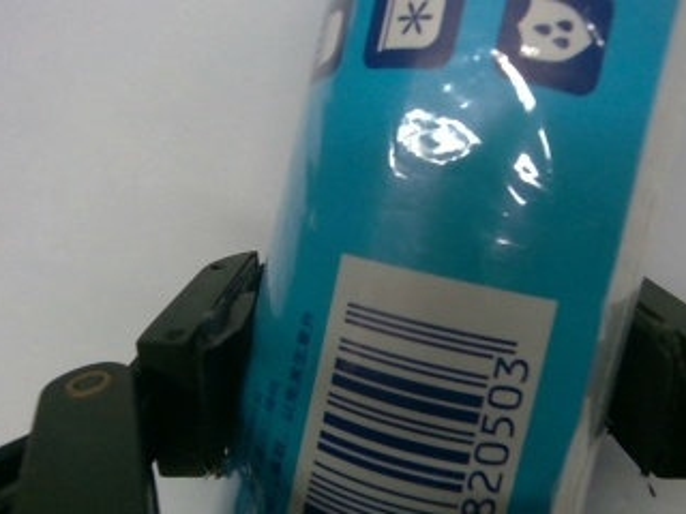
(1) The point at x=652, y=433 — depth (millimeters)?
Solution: 66 mm
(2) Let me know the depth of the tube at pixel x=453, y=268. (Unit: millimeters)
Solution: 60 mm
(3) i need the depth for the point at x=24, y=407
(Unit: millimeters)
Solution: 144 mm
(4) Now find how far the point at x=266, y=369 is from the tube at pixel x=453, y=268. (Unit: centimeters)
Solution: 2.8 cm
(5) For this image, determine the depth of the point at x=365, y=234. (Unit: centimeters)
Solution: 5.4 cm
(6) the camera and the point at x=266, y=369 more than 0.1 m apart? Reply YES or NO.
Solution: NO
